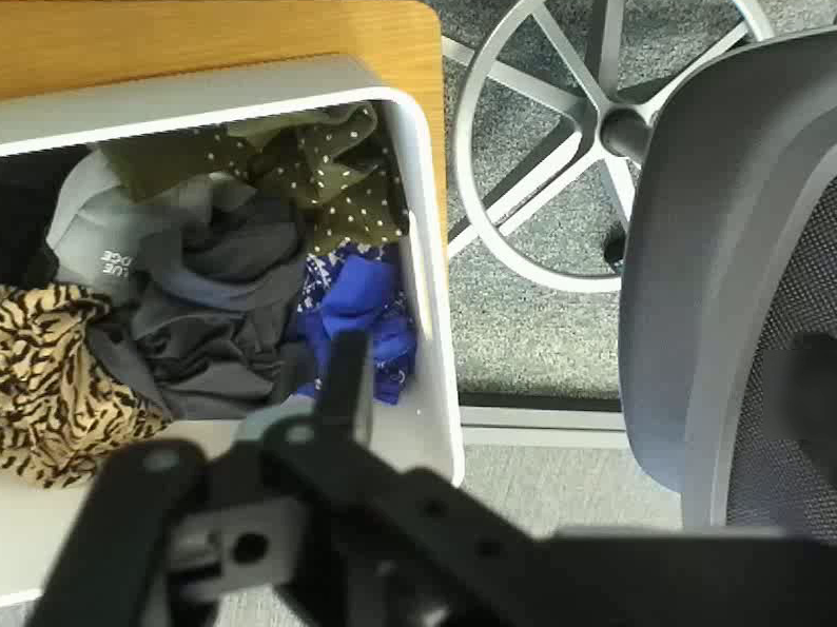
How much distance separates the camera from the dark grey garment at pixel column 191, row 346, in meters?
0.483 meters.
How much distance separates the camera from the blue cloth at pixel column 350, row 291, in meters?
0.548 meters.
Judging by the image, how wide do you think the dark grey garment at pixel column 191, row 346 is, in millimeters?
132 millimeters.
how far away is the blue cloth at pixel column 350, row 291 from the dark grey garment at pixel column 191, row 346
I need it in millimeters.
117 millimeters.
